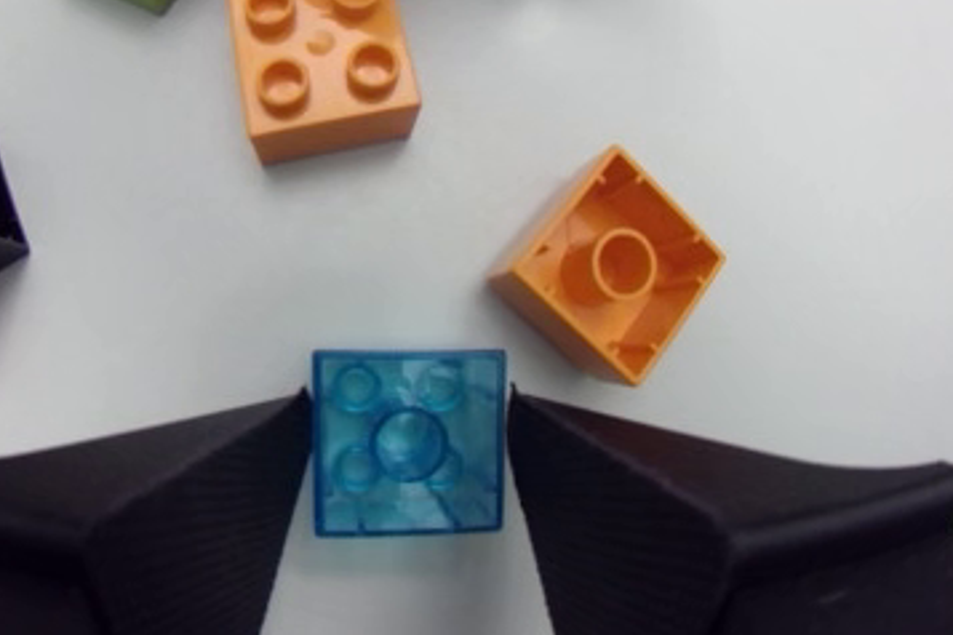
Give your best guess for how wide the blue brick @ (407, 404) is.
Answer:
roughly 3.1 centimetres
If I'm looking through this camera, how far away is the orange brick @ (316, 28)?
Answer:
Looks like 10.5 centimetres.
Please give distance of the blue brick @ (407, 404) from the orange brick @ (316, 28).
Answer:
Estimated: 6.8 centimetres.
